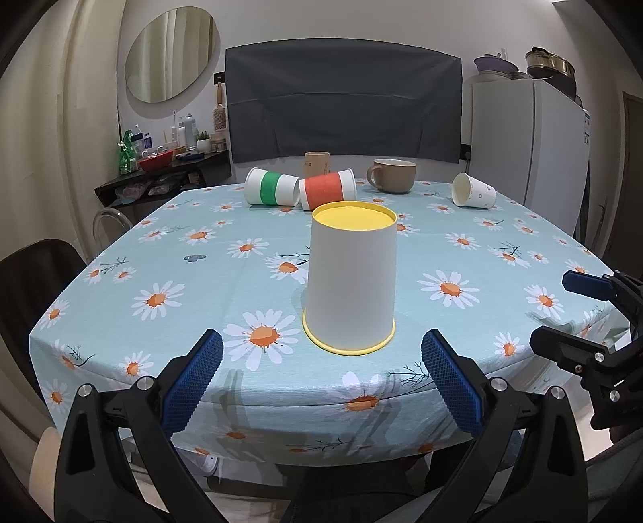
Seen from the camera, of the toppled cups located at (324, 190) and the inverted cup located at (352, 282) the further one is the toppled cups.
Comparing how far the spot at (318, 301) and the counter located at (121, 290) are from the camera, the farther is the counter located at (121, 290).
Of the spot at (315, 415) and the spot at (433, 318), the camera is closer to the spot at (315, 415).
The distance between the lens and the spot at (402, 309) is 0.20m.
